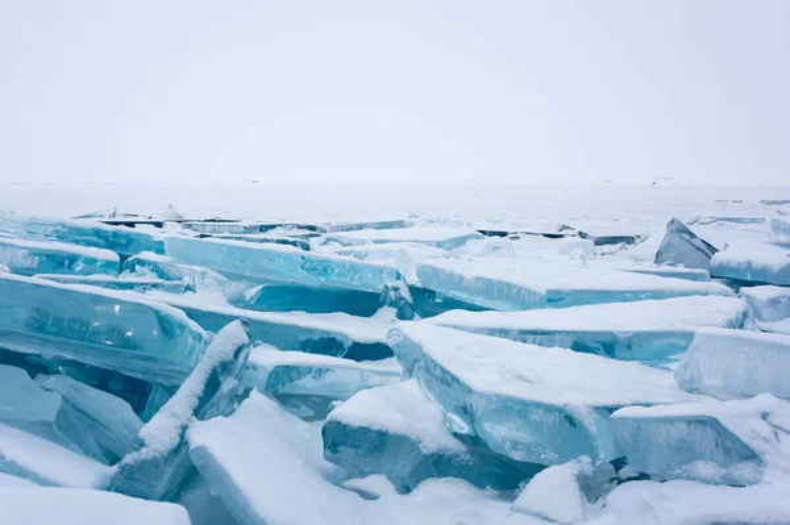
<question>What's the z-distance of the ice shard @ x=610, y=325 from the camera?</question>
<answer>12.7 feet</answer>
